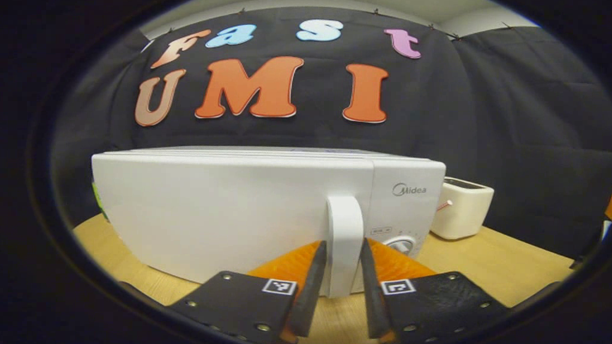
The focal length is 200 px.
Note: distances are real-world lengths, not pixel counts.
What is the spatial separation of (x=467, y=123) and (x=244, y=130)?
0.763m

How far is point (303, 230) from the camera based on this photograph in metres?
0.141

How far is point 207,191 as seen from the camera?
0.129 metres

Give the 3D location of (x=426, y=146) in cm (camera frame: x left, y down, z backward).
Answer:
(-37.2, -9.1, -50.4)

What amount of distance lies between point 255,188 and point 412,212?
13.0 cm

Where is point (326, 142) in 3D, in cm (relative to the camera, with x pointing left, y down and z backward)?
(-5.4, -9.1, -51.1)

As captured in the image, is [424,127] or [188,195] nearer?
[188,195]

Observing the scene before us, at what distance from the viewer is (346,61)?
493 millimetres

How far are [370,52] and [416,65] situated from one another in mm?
173

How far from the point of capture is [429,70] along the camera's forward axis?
48.4cm

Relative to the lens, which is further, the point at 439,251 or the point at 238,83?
the point at 238,83

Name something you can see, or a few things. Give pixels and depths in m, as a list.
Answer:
- microwave (261, 210): 0.134 m
- white toaster (462, 208): 0.252 m

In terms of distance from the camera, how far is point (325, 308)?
163mm

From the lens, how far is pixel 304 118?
1.681 feet

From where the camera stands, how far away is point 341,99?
1.652 feet

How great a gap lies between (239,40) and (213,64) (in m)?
0.131

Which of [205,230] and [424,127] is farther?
[424,127]

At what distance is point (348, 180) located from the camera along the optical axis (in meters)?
0.134
